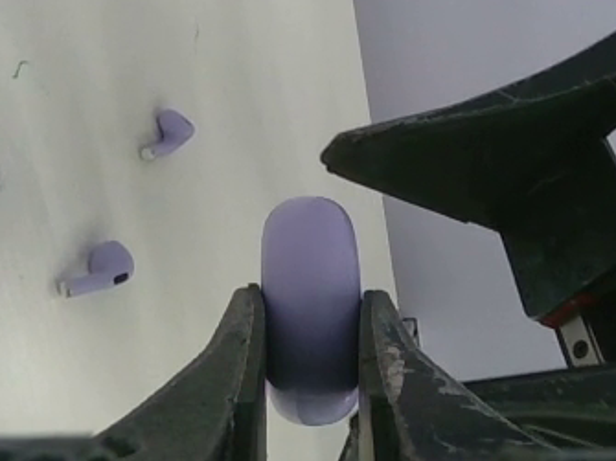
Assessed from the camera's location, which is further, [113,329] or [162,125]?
[162,125]

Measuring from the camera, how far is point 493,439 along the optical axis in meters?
0.075

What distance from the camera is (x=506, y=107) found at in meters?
0.210

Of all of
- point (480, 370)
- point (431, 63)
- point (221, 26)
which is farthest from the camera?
point (480, 370)

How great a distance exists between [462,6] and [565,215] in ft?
1.771

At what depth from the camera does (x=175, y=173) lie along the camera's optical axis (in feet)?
1.048

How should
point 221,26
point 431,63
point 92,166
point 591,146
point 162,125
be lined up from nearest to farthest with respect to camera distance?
point 591,146 < point 92,166 < point 162,125 < point 221,26 < point 431,63

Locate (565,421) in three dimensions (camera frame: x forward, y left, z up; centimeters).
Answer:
(15.2, -5.5, -4.1)

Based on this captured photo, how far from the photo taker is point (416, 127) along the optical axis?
0.213 meters

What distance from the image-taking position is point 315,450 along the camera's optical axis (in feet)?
1.570

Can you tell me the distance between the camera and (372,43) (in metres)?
0.755

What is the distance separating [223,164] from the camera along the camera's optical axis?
37.1 cm

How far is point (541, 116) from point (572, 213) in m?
0.036

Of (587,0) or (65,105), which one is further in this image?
(587,0)

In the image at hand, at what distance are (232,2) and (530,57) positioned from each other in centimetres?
41.6

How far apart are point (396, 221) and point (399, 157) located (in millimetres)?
599

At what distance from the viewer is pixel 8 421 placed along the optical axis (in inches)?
8.34

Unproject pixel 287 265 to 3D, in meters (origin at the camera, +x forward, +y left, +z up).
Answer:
(0.140, 0.004, -0.007)

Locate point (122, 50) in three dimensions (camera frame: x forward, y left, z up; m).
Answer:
(0.286, 0.074, 0.072)

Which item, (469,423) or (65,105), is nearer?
(469,423)

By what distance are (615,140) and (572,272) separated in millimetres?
548

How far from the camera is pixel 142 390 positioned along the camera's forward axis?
282 millimetres
